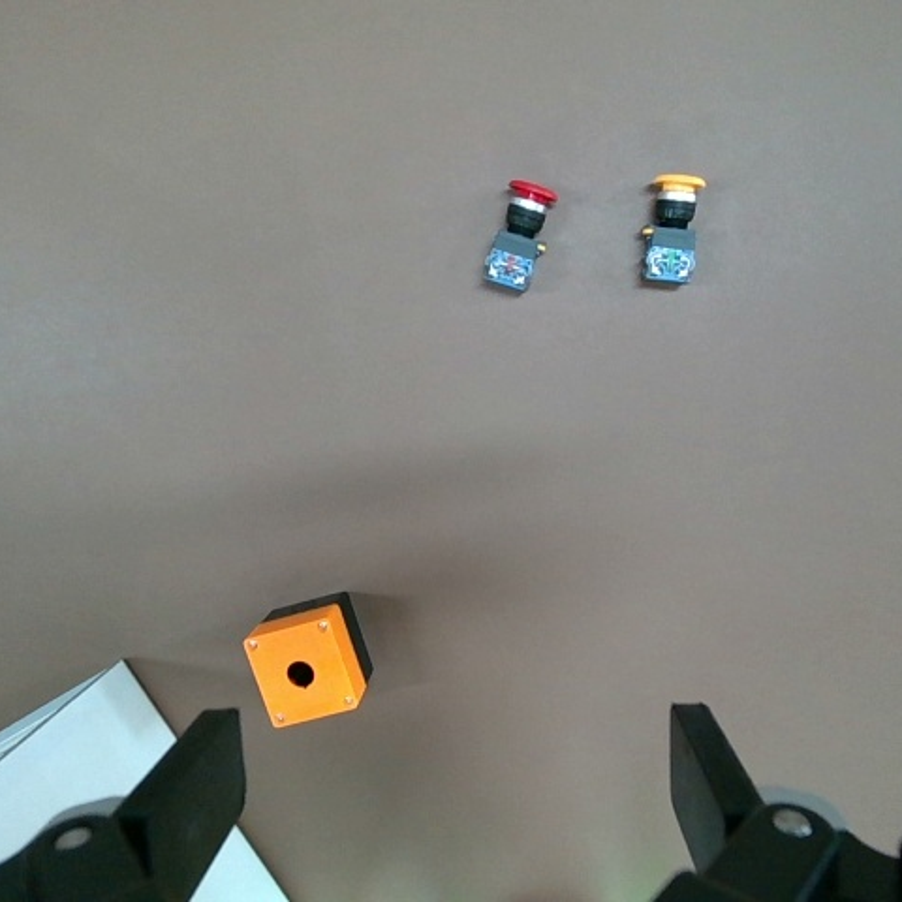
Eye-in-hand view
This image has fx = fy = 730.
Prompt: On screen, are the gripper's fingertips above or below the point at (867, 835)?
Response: Above.

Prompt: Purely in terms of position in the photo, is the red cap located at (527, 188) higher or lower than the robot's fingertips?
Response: Higher.

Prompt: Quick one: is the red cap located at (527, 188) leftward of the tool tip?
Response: Nope.

